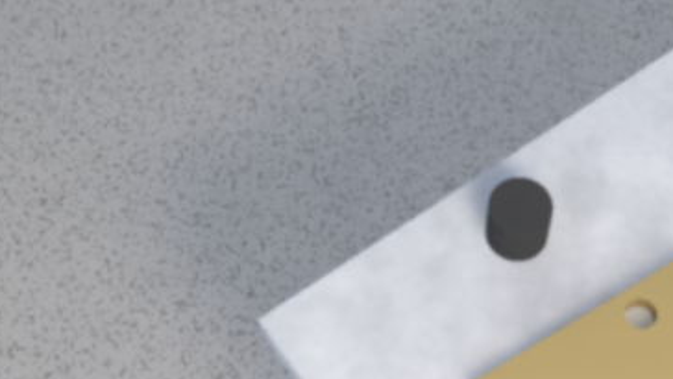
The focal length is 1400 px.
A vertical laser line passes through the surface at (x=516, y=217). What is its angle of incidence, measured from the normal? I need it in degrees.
0 deg

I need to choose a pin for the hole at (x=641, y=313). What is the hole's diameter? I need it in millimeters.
23 mm

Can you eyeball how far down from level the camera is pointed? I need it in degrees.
63 deg

